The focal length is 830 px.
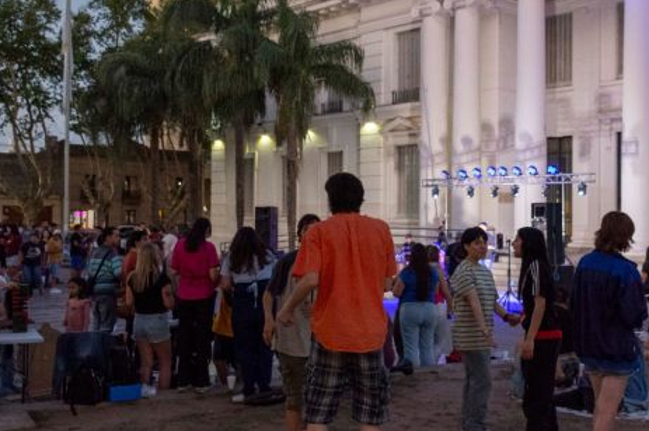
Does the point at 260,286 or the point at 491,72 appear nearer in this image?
the point at 260,286

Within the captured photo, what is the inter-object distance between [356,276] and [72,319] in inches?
228

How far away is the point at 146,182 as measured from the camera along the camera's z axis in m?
50.5

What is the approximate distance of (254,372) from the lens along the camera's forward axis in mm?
7966

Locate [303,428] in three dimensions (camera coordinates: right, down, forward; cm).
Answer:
(-15, 160, 631)

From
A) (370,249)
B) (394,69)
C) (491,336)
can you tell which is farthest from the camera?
(394,69)

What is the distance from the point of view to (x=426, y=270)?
9105 mm

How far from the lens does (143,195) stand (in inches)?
2028

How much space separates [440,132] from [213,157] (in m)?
15.4

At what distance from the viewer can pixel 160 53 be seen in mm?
31102

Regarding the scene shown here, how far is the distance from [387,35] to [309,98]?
531 cm

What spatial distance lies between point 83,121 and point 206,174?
14.5 metres

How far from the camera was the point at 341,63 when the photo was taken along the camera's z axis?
28.2 m

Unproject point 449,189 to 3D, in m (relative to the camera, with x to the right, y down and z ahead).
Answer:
(3.95, -0.82, 26.18)

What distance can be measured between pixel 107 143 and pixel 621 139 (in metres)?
21.2

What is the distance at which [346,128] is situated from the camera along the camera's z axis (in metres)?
32.4

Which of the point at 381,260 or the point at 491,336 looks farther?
the point at 491,336

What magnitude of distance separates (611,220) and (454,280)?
159 centimetres

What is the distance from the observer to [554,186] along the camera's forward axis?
81.5 ft

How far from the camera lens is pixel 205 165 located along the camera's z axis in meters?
47.1

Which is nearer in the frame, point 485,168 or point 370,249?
point 370,249

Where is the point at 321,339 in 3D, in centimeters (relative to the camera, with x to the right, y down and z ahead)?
(-1, 73, 491)

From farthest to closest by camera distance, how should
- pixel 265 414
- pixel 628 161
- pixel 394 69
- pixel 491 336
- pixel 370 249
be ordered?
1. pixel 394 69
2. pixel 628 161
3. pixel 265 414
4. pixel 491 336
5. pixel 370 249
